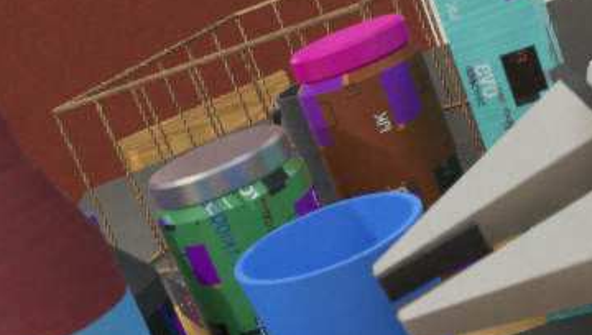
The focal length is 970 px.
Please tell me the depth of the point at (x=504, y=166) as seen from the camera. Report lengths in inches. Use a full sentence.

The point at (x=504, y=166) is at a depth of 11.6 inches.

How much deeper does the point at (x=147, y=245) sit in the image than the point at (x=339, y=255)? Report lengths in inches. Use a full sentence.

The extra depth of the point at (x=147, y=245) over the point at (x=339, y=255) is 18.7 inches.

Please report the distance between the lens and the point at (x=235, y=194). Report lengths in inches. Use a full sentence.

The z-distance from the camera to the point at (x=235, y=194) is 18.1 inches.

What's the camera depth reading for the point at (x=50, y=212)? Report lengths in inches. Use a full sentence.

The distance from the camera to the point at (x=50, y=212) comes out to 13.3 inches.

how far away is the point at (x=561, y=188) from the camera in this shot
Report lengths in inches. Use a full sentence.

The distance from the camera to the point at (x=561, y=188) is 11.5 inches.

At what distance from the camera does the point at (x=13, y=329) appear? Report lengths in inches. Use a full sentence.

From where the picture was taken, the point at (x=13, y=329) is about 13.0 inches away.

